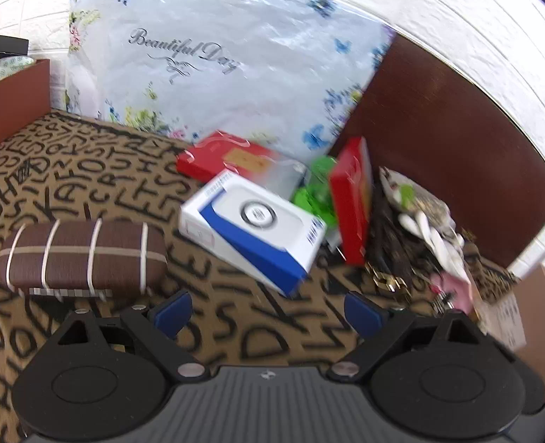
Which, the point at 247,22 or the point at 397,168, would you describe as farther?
the point at 397,168

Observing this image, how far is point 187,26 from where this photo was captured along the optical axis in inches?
9.90

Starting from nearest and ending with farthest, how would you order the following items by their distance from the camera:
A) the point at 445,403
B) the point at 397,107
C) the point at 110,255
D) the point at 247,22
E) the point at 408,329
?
the point at 445,403 < the point at 408,329 < the point at 110,255 < the point at 247,22 < the point at 397,107

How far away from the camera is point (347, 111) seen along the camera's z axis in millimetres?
300

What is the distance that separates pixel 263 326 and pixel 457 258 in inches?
10.20

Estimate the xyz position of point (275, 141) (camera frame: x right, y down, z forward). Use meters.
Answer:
(0.004, -0.108, 0.342)

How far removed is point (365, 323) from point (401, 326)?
2.8cm

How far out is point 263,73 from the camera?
0.934 ft

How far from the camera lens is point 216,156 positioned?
0.975 ft

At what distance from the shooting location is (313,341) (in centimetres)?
19.8

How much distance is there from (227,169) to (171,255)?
0.119 m

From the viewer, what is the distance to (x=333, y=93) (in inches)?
11.28

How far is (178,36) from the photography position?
10.30 inches

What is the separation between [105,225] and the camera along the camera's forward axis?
0.564 feet

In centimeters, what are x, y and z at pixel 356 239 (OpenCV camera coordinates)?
(8.0, 1.6, 24.0)

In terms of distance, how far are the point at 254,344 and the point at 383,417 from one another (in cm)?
15.4

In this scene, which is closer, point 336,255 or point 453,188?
point 336,255

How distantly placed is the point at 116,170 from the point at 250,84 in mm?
193

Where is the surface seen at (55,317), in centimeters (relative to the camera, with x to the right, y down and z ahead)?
(-16.1, 7.0, 13.4)

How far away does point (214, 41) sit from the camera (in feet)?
0.867

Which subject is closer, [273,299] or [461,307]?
[273,299]

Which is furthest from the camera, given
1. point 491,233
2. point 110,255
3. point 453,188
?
point 491,233

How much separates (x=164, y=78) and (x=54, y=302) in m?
0.309
